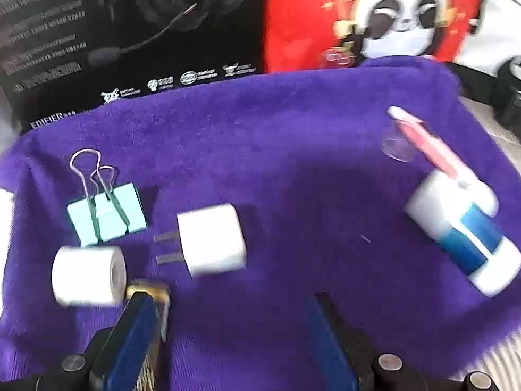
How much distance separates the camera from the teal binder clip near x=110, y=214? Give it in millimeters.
178 mm

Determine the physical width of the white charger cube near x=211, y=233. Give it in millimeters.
30 mm

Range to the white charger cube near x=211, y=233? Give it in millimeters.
157 mm

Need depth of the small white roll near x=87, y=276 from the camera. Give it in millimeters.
145 mm

